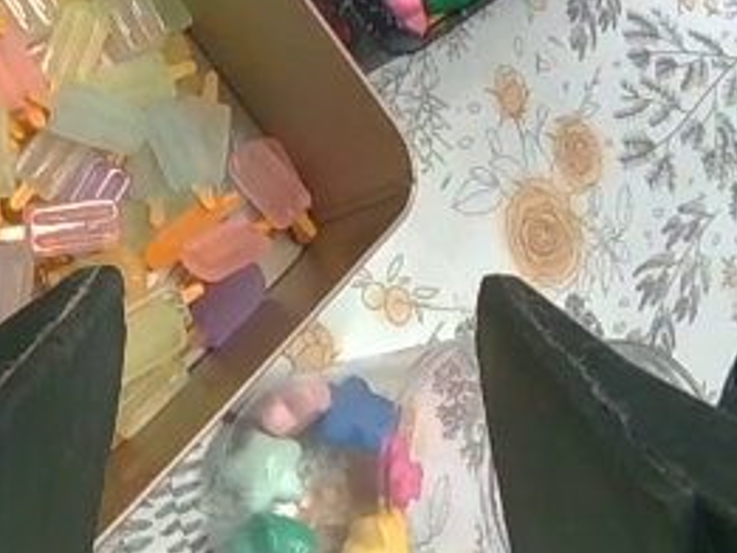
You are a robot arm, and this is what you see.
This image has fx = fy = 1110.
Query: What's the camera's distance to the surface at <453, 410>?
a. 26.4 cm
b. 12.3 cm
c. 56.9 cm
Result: a
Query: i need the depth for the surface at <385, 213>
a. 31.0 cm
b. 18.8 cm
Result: a
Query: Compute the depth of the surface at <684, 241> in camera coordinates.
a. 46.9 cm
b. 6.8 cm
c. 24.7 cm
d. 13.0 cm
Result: a
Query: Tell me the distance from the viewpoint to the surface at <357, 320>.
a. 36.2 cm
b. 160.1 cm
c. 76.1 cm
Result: a
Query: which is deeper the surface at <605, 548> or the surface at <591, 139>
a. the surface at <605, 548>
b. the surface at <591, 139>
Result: b
